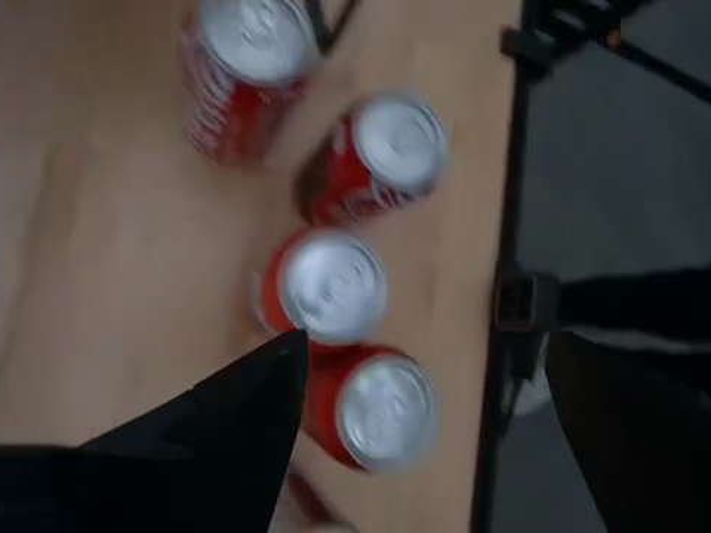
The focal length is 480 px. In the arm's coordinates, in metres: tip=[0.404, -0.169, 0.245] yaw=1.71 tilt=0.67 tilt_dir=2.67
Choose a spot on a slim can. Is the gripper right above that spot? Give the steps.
Slim can: pixel (319, 287)
Where the gripper would land: (255, 357)
Gap right in the picture ≈ 0.008 m
Gap up in the picture ≈ 0.032 m
Picture right, in the arm's axes = (cos(yaw), sin(yaw)) = (cos(1.71), sin(1.71)) = (-0.139, 0.990)
Picture up, in the arm's axes = (-sin(yaw), cos(yaw)) = (-0.990, -0.139)
Move = gap right * picture right + gap up * picture up = 0.008 * (-0.139, 0.990) + 0.032 * (-0.990, -0.139) = (-0.033, 0.003) m
Goal = tip + move = (0.404, -0.169) + (-0.033, 0.003) = (0.371, -0.166) m
Distance to move = sqrt((-0.033)^2 + 0.003^2) = 0.033 m
Lined up (within 0.02 m)? 0.033 >= 0.02, so no
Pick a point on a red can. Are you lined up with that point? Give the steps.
Red can: pixel (251, 49)
Where the gripper would land: (255, 357)
Gap right in the picture ≈ -0.030 m
Gap up in the picture ≈ 0.144 m
Picture right, in the arm's axes = (cos(yaw), sin(yaw)) = (cos(1.71), sin(1.71)) = (-0.139, 0.990)
Picture up, in the arm's axes = (-sin(yaw), cos(yaw)) = (-0.990, -0.139)
Move = gap right * picture right + gap up * picture up = -0.030 * (-0.139, 0.990) + 0.144 * (-0.990, -0.139) = (-0.138, -0.050) m
Goal = tip + move = (0.404, -0.169) + (-0.138, -0.050) = (0.266, -0.219) m
Distance to move = sqrt((-0.138)^2 + (-0.050)^2) = 0.147 m
Lined up (within 0.02 m)? 0.147 >= 0.02, so no
